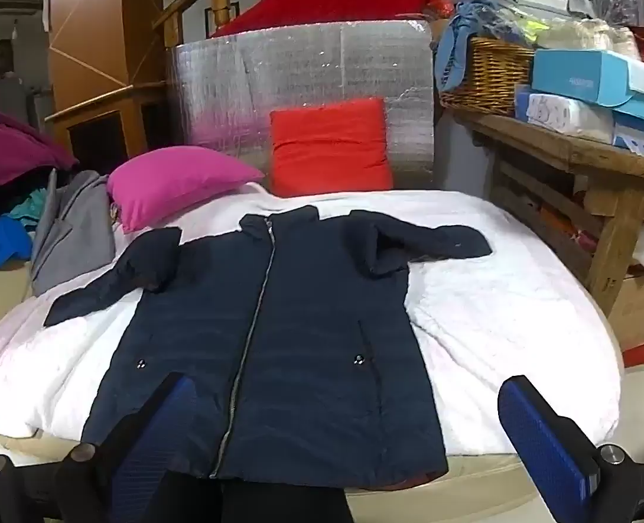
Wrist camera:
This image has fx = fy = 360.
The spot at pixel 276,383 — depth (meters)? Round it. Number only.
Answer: 0.41
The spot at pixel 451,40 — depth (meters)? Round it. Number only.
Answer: 0.80
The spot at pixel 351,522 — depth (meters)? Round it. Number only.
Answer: 0.31
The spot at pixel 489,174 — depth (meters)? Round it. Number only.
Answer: 1.34
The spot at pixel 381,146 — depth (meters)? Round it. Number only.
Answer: 1.20
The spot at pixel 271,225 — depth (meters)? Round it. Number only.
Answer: 0.80
